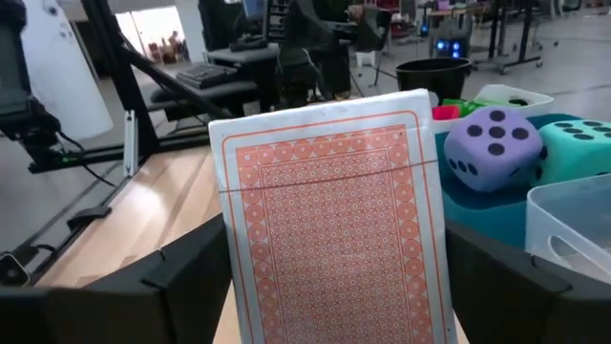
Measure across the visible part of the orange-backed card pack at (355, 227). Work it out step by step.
Actual size ≈ 6.4 cm
Endpoints: (230, 245), (442, 215)
Size in the image = √((442 - 230)² + (245 - 215)²) = 214 px
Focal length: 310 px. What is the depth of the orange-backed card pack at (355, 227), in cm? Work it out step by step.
Distance from the camera = focal length · actual size / size in the image = 310 · 6.4 / 214 = 9.3 cm
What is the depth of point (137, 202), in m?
0.52
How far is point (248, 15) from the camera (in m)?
1.37
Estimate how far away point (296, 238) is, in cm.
9.3
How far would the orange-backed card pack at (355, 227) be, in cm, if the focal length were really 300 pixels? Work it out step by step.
Distance from the camera = focal length · actual size / size in the image = 300 · 6.4 / 214 = 9.0 cm
